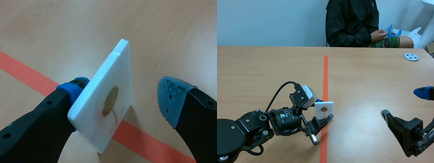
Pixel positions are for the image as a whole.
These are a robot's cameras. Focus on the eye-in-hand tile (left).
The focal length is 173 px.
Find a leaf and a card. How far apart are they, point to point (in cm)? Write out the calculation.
Leaf: at (111, 99), depth ≈ 11.3 cm
Card: at (108, 80), depth ≈ 9.8 cm
Offset across the image ≈ 1.3 cm
Depth offset = 11.3 - 9.8 = 1.5 cm
Straight-line distance = √(offset across the image² + depth offset²) = √(1.3² + 1.5²) = 2.0 cm
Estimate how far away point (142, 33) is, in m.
0.217
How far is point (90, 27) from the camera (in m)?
0.229
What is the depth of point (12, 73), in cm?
19.5
